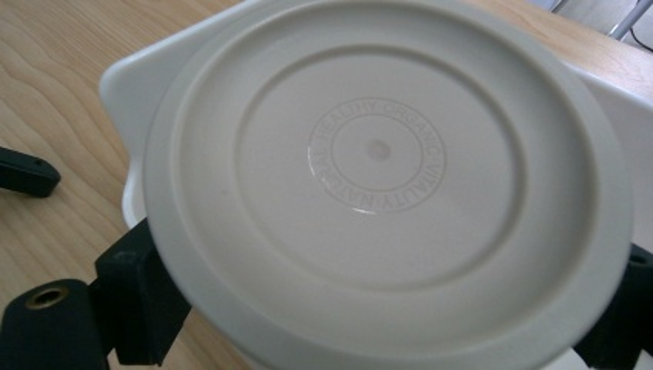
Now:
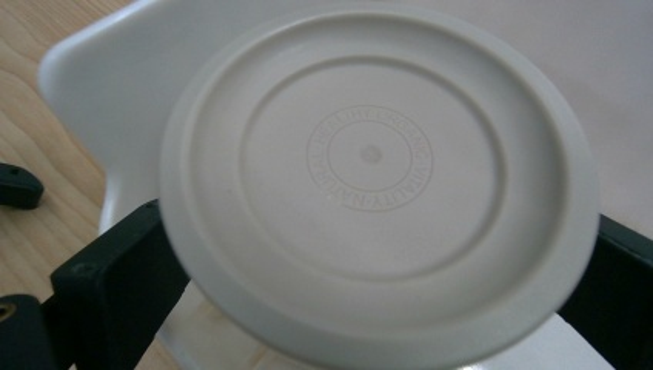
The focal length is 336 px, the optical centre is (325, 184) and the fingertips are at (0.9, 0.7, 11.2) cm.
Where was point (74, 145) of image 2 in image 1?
[84, 147]
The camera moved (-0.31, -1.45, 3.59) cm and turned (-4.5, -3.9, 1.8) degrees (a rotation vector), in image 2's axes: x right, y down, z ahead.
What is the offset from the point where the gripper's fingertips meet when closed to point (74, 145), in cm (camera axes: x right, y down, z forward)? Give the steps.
Same point in image 1: (84, 147)
Lens distortion: small
With the camera's turn undone = (84, 147) rotated by (4.5, 3.9, -1.8) degrees = (113, 129)
Shift in x = 113 - 74 = 39 px
Pixels from centre = 113 - 325 = -212 px
Depth = (focal length * move right - pixels from centre * move ahead) / shift = (336 * (-0.31) - (-212) * 3.59) / 39 = (-104.16 - (-761.08)) / 39 = 656.92 / 39 = 16.8 cm
Right of the camera ≈ -12.7 cm
Down from the camera ≈ -2.0 cm
Offset = (right, down, depth) - fingertips = (-12.7, -2.0, 16.8) - (0.9, 0.7, 11.2) = (-13.6, -2.7, 5.6) cm
Between the fingers? no
